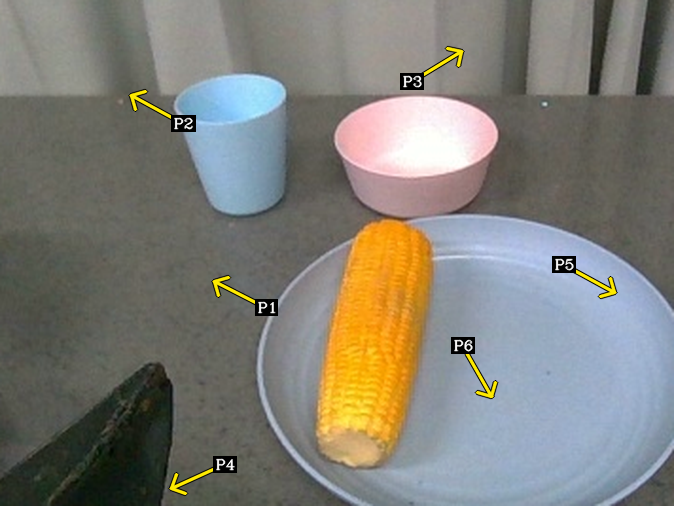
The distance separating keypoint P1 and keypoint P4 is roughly sixteen centimetres.
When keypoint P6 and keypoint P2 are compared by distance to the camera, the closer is keypoint P6.
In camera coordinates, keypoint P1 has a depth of fifty centimetres.
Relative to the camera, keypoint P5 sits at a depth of forty-three centimetres.
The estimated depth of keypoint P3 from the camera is sixty-nine centimetres.
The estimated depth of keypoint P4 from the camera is thirty-eight centimetres.
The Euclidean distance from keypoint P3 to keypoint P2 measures thirty-two centimetres.
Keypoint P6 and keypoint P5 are ten centimetres apart.
